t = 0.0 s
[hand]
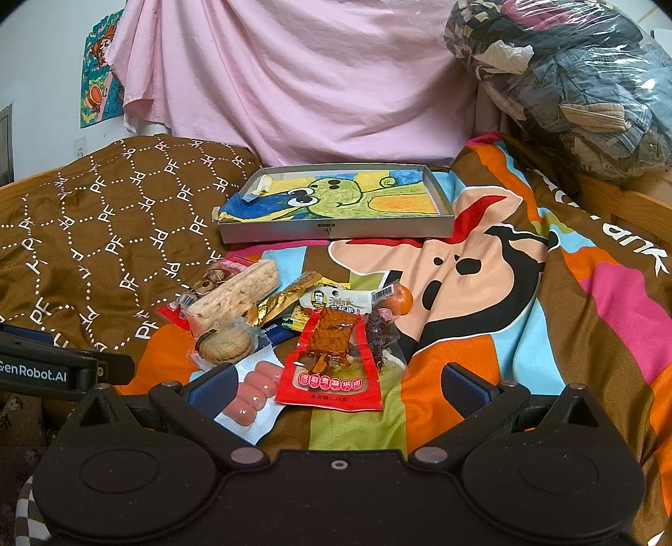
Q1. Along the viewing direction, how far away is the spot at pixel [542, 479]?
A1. approximately 4.2 cm

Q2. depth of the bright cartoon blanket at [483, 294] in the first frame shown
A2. approximately 30.3 cm

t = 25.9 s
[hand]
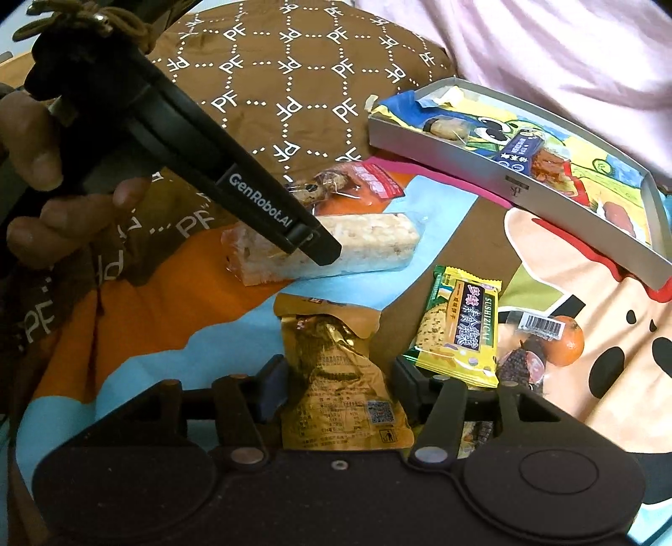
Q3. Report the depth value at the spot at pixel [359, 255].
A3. approximately 20.7 cm

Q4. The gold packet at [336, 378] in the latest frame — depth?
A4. approximately 12.5 cm

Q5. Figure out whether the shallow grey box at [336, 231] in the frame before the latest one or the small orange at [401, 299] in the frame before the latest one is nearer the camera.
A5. the small orange

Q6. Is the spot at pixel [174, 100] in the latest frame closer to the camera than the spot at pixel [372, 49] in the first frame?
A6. yes

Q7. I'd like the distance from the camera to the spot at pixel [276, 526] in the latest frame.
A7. approximately 3.8 cm

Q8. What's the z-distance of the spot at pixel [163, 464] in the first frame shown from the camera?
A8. approximately 4.7 cm

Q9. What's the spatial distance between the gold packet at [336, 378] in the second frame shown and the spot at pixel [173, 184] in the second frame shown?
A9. approximately 23.2 cm

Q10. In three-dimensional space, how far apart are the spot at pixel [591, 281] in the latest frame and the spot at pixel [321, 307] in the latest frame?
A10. approximately 23.4 cm

